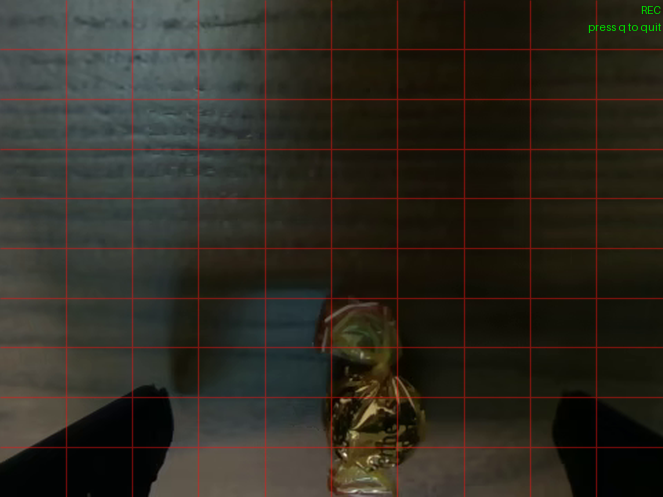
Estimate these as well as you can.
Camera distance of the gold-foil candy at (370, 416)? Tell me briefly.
Roughly 3.6 inches from the viewpoint.
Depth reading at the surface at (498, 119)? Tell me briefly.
Around 3.1 inches.
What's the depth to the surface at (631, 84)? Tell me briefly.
3.0 inches, roughly.
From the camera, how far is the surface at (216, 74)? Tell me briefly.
Around 3.1 inches.
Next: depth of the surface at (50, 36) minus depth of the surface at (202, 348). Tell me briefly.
-1.0 inches, approximately.
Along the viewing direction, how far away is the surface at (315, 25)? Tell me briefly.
Roughly 3.0 inches.
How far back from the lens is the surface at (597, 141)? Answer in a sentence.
I'd estimate 3.1 inches.
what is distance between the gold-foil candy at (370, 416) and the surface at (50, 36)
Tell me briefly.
Roughly 3.5 inches.
